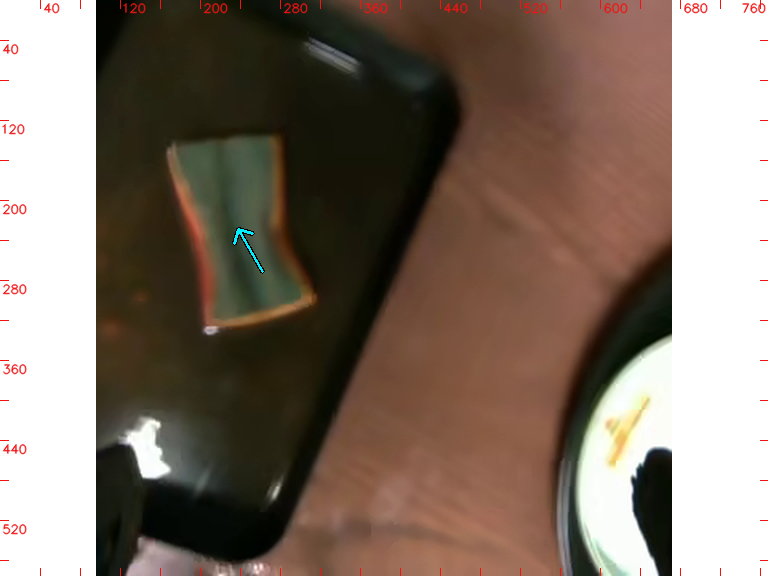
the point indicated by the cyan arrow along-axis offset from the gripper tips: 0.167m
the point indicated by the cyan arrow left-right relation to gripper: Left
